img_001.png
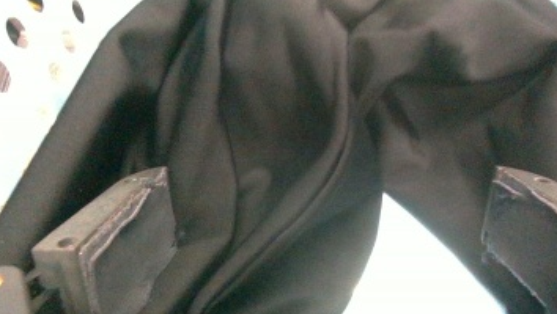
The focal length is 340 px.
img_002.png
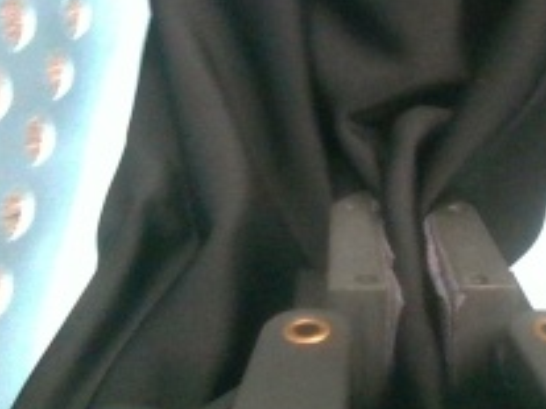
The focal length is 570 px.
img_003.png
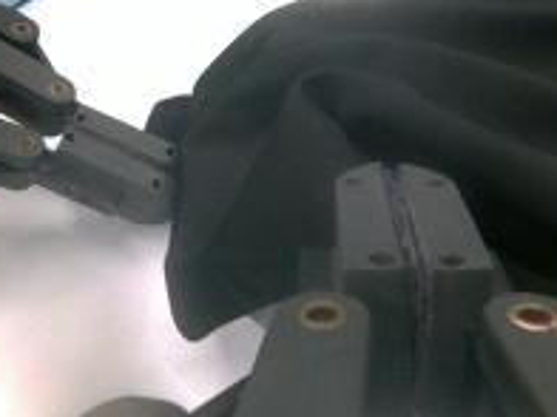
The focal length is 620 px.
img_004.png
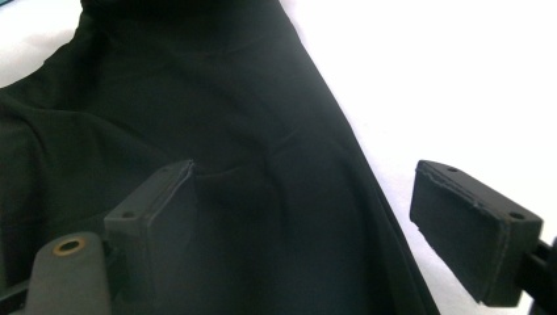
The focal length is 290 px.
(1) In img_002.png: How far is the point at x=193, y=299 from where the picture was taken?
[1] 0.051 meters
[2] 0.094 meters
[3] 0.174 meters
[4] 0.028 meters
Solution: [2] 0.094 meters
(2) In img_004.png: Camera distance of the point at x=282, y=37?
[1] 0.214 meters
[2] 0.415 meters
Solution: [1] 0.214 meters
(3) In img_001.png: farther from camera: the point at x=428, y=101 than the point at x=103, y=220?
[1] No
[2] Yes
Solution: [2] Yes
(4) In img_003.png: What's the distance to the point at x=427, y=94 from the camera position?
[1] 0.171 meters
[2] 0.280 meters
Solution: [1] 0.171 meters
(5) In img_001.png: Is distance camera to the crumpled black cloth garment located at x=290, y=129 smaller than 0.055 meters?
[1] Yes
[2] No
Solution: [2] No
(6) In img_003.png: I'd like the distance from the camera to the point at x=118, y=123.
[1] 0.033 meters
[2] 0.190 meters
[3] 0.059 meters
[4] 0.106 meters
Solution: [2] 0.190 meters
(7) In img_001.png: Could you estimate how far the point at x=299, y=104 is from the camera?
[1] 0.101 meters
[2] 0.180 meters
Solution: [1] 0.101 meters
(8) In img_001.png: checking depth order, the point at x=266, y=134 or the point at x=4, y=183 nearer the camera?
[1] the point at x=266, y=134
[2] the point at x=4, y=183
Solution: [2] the point at x=4, y=183
